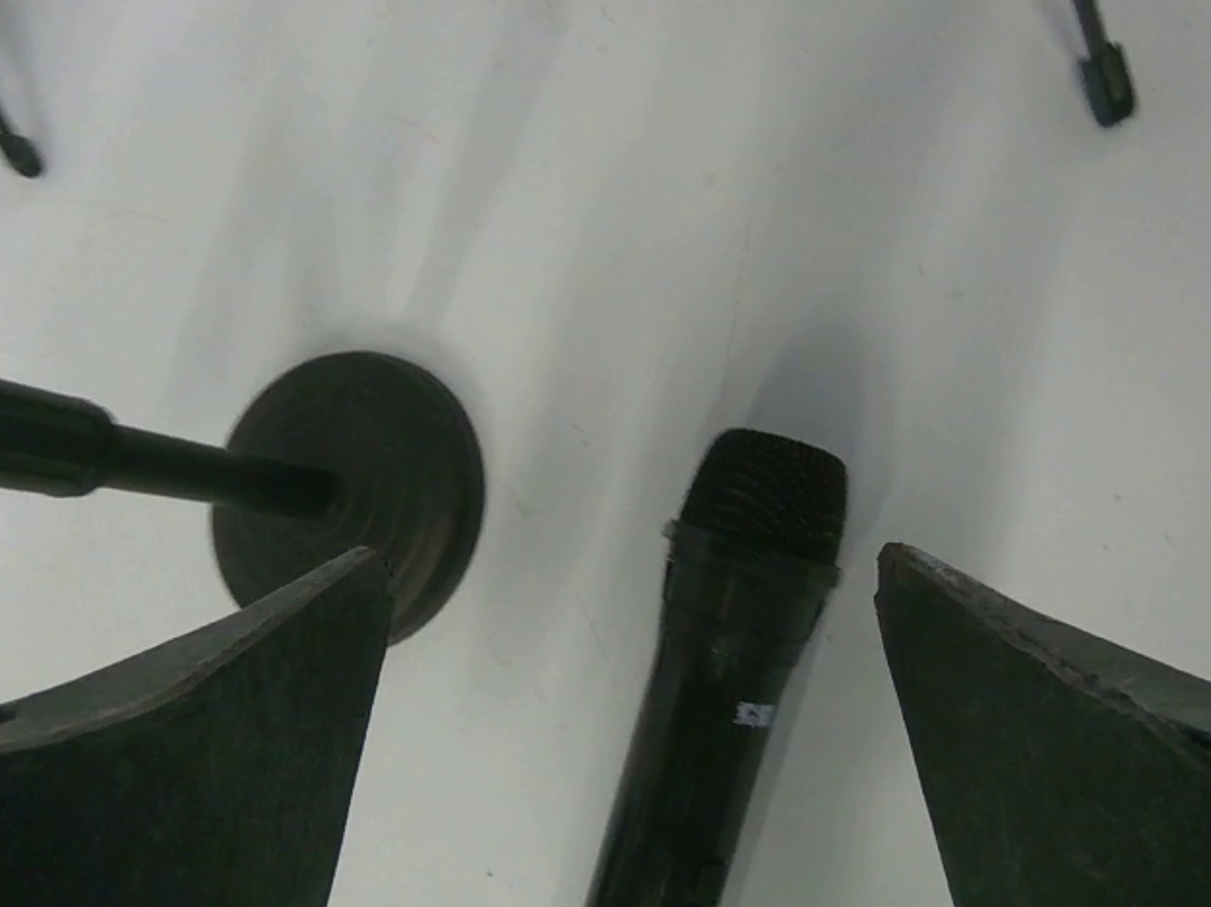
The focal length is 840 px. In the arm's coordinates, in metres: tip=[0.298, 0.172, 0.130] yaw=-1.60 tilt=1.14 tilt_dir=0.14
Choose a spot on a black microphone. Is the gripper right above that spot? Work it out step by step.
Black microphone: pixel (756, 531)
Going straight down, the gripper lands at: (729, 594)
Gap right in the image ≈ 0.009 m
Gap up in the image ≈ 0.015 m
Image right, in the arm's axes = (cos(yaw), sin(yaw)) = (cos(-1.60), sin(-1.60)) = (-0.029, -1.000)
Image up, in the arm's axes = (-sin(yaw), cos(yaw)) = (1.000, -0.029)
Move = gap right × image right + gap up × image up = 0.009 × (-0.029, -1.000) + 0.015 × (1.000, -0.029) = (0.015, -0.009) m
Goal = tip + move = (0.298, 0.172) + (0.015, -0.009) = (0.313, 0.163) m
Length of the move = √(0.015² + (-0.009)²) = 0.017 m
Lined up (within 0.02 m)? 0.017 < 0.02, so yes
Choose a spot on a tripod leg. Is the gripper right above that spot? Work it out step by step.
Tripod leg: pixel (14, 144)
Going straight down, the gripper lands at: (729, 594)
Gap right in the image ≈ -0.340 m
Gap up in the image ≈ 0.216 m
Image right, in the arm's axes = (cos(yaw), sin(yaw)) = (cos(-1.60), sin(-1.60)) = (-0.029, -1.000)
Image up, in the arm's axes = (-sin(yaw), cos(yaw)) = (1.000, -0.029)
Move = gap right × image right + gap up × image up = -0.340 × (-0.029, -1.000) + 0.216 × (1.000, -0.029) = (0.226, 0.334) m
Goal = tip + move = (0.298, 0.172) + (0.226, 0.334) = (0.524, 0.506) m
Length of the move = √(0.226² + 0.334²) = 0.403 m
Lined up (within 0.02 m)? 0.403 ≥ 0.02, so no
